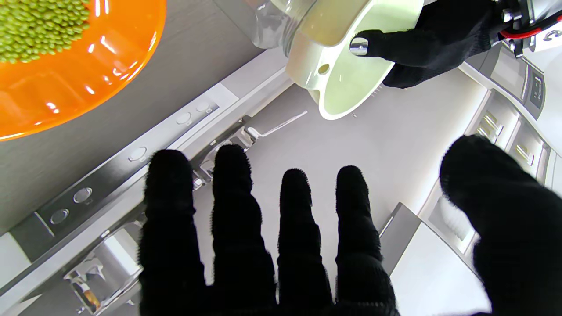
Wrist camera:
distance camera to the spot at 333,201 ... 46.6 centimetres
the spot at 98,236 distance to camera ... 37.1 centimetres
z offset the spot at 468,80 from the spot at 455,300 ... 20.9 centimetres
